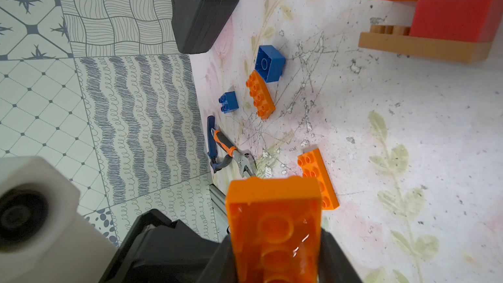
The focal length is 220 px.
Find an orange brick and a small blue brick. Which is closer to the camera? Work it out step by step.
Orange brick: at (273, 208), depth ≈ 7.4 cm
Small blue brick: at (271, 61), depth ≈ 25.7 cm
Depths: 7.4 < 25.7
Closer to the camera: orange brick
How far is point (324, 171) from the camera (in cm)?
24.8
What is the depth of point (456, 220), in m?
0.152
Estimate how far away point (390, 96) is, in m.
0.174
